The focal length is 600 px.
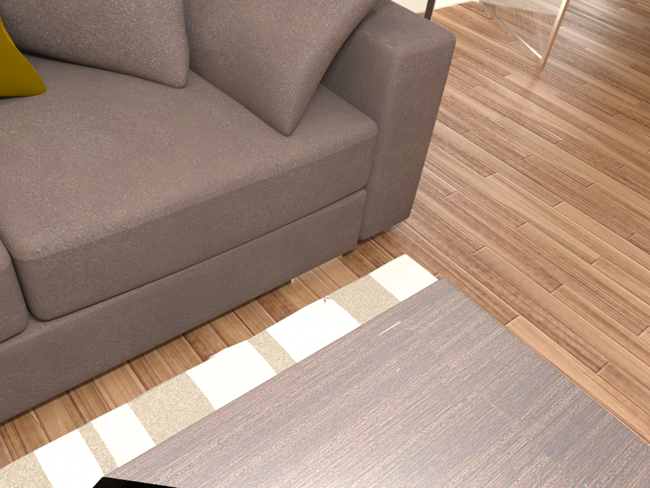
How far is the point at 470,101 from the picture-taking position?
3.06 m

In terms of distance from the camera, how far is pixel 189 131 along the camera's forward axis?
5.04 ft

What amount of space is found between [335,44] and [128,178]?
2.03 feet

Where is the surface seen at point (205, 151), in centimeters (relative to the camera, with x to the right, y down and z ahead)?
(-30, -23, 150)

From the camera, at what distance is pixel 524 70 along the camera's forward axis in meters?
3.40

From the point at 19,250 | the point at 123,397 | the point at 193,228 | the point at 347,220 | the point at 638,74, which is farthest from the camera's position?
the point at 638,74

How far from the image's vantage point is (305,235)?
181 cm

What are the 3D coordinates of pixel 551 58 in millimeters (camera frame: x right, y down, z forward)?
(1346, -1106, 3581)

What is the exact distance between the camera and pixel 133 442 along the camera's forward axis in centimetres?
150

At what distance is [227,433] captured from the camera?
939 mm

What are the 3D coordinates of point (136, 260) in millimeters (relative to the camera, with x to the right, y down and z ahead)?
(-440, 38, 1401)

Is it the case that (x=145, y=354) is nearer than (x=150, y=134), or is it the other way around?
(x=150, y=134)

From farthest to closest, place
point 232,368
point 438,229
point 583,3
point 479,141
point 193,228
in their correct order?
point 583,3 → point 479,141 → point 438,229 → point 232,368 → point 193,228

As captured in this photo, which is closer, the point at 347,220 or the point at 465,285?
the point at 347,220

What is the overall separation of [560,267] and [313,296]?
92 centimetres

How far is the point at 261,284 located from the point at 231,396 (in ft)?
1.15

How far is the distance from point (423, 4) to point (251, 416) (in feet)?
6.97

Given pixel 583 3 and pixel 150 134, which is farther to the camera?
pixel 583 3

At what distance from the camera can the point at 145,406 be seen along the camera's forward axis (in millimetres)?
1574

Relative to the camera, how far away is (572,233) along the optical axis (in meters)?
2.34

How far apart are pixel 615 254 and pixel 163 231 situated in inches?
67.3

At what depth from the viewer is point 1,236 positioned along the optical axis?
1256 millimetres

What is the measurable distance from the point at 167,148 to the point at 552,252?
4.84 feet
